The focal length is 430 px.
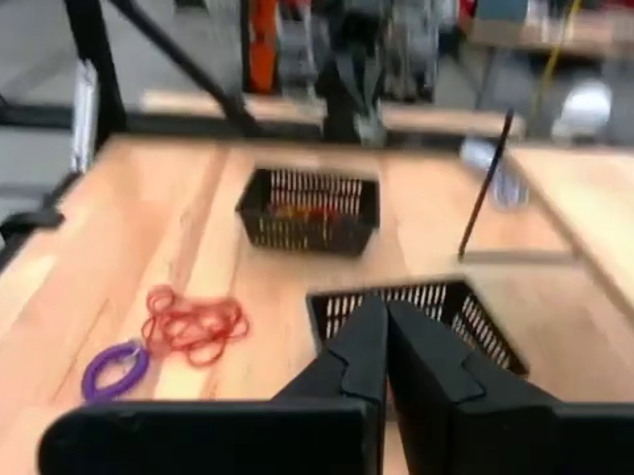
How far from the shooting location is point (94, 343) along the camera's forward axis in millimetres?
378

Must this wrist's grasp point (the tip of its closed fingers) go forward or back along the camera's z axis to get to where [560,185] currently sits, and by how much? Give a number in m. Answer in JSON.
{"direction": "forward", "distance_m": 0.244}

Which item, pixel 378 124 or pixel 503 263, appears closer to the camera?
pixel 503 263

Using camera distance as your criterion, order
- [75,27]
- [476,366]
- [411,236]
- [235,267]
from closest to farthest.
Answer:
[476,366] → [235,267] → [411,236] → [75,27]

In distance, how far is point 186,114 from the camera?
737 mm

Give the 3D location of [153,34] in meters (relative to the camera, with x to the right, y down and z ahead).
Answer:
(-0.229, -0.286, 0.616)

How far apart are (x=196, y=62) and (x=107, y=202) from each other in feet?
0.823

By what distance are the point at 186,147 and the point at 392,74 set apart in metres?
0.347

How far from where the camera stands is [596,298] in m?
0.458

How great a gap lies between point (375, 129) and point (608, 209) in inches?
17.16

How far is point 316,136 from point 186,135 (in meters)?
0.207

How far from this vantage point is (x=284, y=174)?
541 mm

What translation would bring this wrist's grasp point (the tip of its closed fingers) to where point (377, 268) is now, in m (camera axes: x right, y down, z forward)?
(0.051, 0.016, 0.371)

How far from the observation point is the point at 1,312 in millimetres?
398

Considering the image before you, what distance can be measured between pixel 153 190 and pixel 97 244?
0.120 m

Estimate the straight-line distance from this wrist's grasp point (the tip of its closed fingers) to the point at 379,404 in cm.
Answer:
5.1

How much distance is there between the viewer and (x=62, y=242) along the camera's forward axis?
481 mm

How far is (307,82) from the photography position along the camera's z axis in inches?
19.33

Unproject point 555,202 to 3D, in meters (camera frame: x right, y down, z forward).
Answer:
(0.191, -0.028, 0.330)

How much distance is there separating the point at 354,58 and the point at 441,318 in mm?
299

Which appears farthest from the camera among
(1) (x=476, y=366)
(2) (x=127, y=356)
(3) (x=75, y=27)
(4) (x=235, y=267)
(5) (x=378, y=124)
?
(5) (x=378, y=124)

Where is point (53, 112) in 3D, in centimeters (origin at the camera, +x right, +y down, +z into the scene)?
(-41.9, -19.9, 70.3)

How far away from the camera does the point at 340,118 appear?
2.295 feet

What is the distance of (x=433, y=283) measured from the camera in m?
0.387

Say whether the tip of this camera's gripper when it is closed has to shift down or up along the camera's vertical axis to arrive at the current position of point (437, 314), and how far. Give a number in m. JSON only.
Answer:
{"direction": "down", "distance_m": 0.055}

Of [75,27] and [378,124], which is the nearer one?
[75,27]
